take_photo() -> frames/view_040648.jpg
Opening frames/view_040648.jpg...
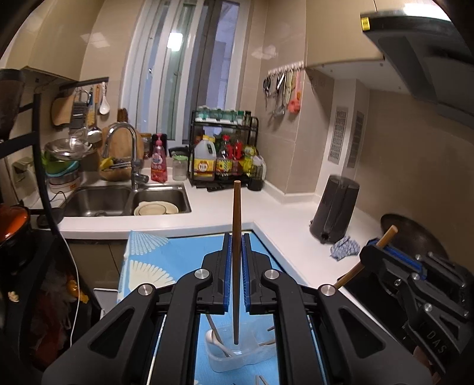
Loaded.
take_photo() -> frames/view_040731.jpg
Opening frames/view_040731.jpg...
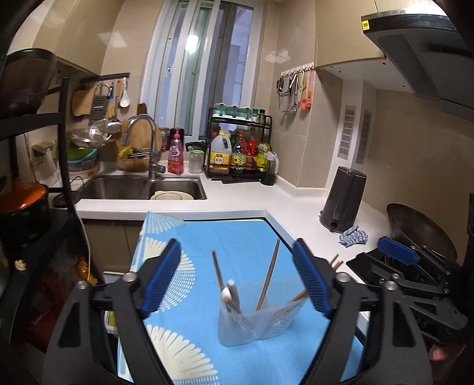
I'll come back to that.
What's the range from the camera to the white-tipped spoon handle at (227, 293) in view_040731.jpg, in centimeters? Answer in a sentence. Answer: The depth at the white-tipped spoon handle at (227, 293) in view_040731.jpg is 22.0 centimeters.
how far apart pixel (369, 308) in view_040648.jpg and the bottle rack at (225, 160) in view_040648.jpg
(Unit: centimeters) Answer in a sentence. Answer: The Euclidean distance from pixel (369, 308) in view_040648.jpg to the bottle rack at (225, 160) in view_040648.jpg measures 96.3 centimeters.
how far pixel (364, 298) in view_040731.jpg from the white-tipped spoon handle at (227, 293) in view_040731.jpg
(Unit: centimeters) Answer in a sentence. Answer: Taking depth into account, pixel (364, 298) in view_040731.jpg and the white-tipped spoon handle at (227, 293) in view_040731.jpg are 19.2 centimeters apart.
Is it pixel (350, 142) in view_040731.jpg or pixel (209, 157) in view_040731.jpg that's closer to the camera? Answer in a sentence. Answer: From the camera's viewpoint, the closer of pixel (350, 142) in view_040731.jpg and pixel (209, 157) in view_040731.jpg is pixel (350, 142) in view_040731.jpg.
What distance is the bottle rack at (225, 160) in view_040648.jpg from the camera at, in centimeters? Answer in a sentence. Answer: The depth at the bottle rack at (225, 160) in view_040648.jpg is 102.2 centimeters.
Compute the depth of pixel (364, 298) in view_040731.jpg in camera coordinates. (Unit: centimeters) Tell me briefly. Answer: Pixel (364, 298) in view_040731.jpg is at a depth of 6.6 centimeters.
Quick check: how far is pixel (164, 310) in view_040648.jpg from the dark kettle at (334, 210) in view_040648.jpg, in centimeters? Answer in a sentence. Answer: The estimated distance from the dark kettle at (334, 210) in view_040648.jpg to pixel (164, 310) in view_040648.jpg is 60.7 centimeters.
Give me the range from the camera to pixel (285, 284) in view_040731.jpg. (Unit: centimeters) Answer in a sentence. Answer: The z-distance from the camera to pixel (285, 284) in view_040731.jpg is 28.4 centimeters.
